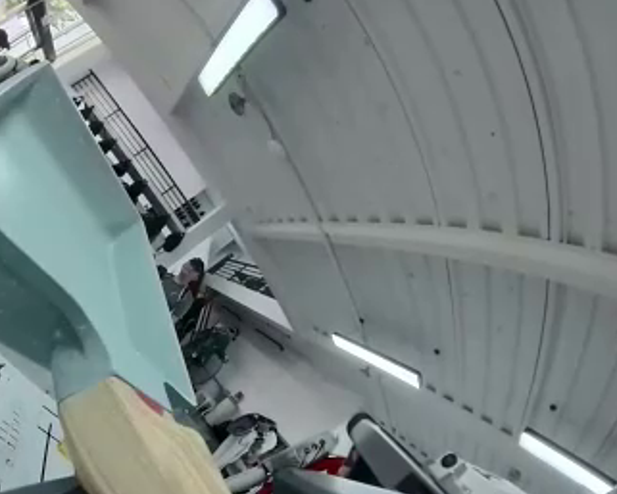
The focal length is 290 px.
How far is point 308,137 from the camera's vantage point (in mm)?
2639

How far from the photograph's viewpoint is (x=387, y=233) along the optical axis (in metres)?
2.46

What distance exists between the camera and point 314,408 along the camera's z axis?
4.71 metres

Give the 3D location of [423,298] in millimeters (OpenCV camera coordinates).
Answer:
(1041, 418, 2713)

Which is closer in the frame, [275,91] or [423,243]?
[423,243]

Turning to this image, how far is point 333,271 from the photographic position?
3589 mm

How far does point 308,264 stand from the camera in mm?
3907

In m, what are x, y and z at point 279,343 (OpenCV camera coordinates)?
(-0.523, 1.947, 5.838)

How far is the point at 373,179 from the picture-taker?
7.982 ft

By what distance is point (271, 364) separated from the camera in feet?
18.19

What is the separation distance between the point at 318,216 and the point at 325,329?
215.3 centimetres

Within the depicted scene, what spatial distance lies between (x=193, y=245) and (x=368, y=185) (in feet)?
7.27

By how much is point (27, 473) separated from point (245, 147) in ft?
11.46

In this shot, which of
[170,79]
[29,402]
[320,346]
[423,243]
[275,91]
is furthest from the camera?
[320,346]

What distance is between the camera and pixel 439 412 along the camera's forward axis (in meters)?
3.32

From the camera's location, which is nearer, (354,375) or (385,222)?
(385,222)

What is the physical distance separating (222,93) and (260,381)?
4801 mm

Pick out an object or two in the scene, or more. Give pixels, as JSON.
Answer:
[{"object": "pan", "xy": [27, 239]}]
